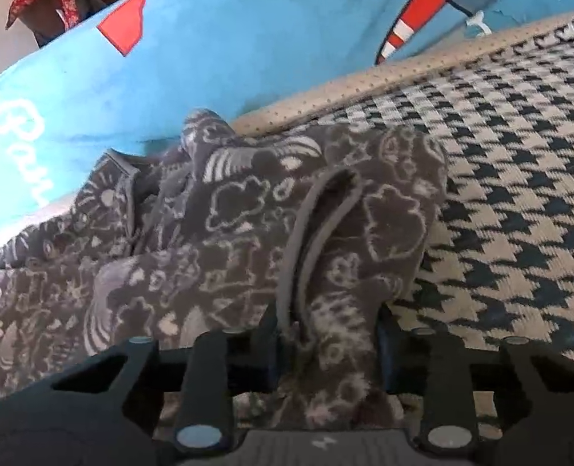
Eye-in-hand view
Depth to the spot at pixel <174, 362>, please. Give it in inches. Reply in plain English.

I'd say 3.4 in.

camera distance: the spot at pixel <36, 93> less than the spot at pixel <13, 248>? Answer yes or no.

No

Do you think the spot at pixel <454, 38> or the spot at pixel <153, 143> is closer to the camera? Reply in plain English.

The spot at pixel <454, 38> sits closer.

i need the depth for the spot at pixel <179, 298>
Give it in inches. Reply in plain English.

The depth is 8.4 in.

